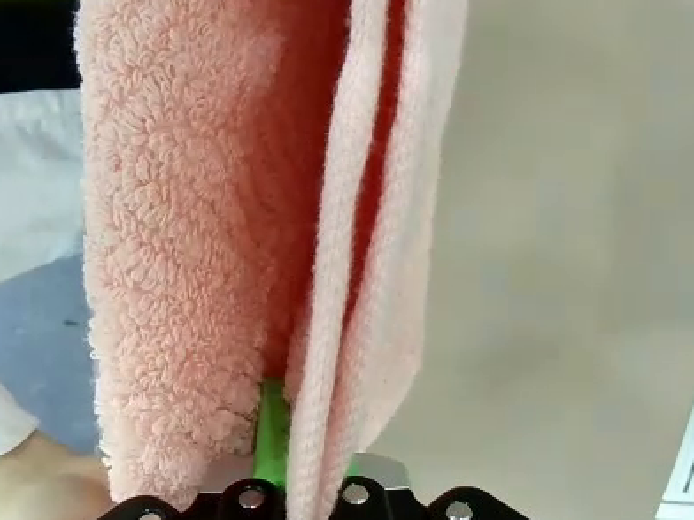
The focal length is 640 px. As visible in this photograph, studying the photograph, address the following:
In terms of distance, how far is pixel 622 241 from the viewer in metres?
0.504

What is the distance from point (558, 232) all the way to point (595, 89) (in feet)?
0.399

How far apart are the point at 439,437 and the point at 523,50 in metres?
0.350

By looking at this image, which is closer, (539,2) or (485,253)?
(539,2)

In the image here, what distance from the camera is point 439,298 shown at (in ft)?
1.800

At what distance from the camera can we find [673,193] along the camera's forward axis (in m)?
0.486

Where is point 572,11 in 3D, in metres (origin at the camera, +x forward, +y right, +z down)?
(0.470, 0.184, -0.198)

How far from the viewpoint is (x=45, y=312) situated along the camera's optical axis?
67.29 inches

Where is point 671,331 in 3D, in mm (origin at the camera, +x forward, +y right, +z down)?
(511, 284, 63)

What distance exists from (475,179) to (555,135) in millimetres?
76

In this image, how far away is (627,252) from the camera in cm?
50.5

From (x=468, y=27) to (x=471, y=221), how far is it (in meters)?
0.160

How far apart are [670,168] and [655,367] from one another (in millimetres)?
173

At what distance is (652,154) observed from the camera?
0.483m

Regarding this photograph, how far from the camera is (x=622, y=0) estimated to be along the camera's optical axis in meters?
0.458

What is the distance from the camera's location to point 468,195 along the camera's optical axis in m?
0.524

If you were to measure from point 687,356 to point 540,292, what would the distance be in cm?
15.1

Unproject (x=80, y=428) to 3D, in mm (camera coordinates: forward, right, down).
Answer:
(1781, -798, 516)

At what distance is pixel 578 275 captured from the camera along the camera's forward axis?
1.703 feet
